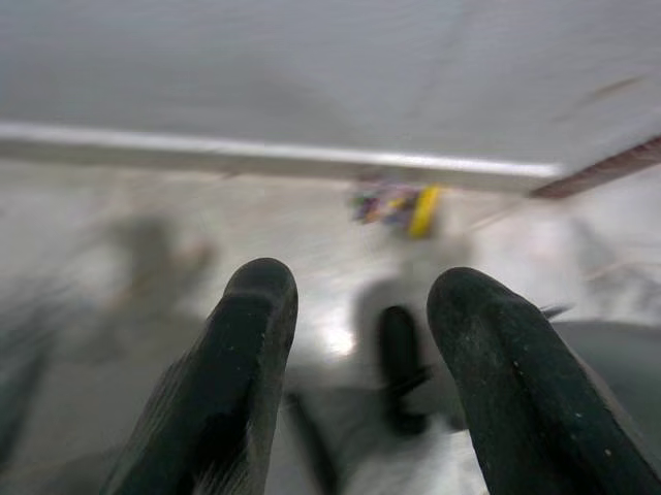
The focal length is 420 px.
From where this photo was taken, how far away is the surface at 441,134, in millimeters? Format: JSON
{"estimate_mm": 537}

What's the camera's distance to the surface at 510,394, in millimeters? Format: JSON
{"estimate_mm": 65}

Which is the closer of the two, the surface at 532,15 or the surface at 461,385? Format: JSON
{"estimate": "surface at 461,385"}

From where this photo was taken, how far away is the surface at 403,237, in millimeters? Format: JSON
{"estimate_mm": 664}

